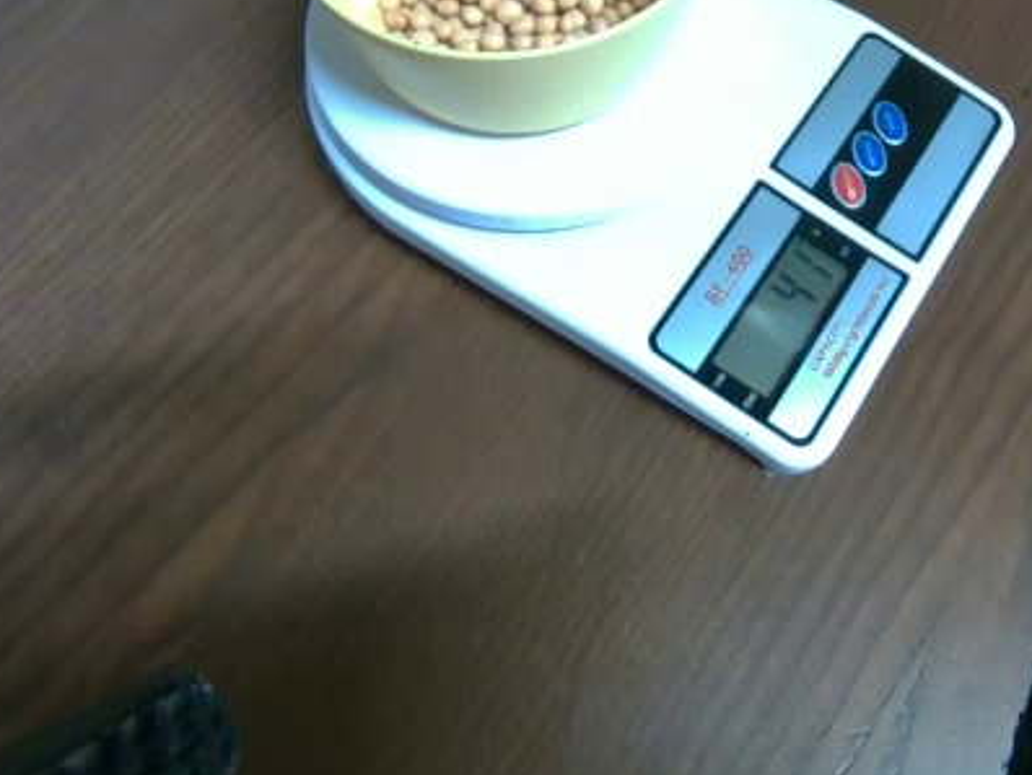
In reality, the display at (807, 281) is 0.020 meters wide.
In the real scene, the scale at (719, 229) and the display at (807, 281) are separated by 0.031 meters, point to point.
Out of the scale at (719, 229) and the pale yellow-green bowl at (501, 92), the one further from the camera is the scale.
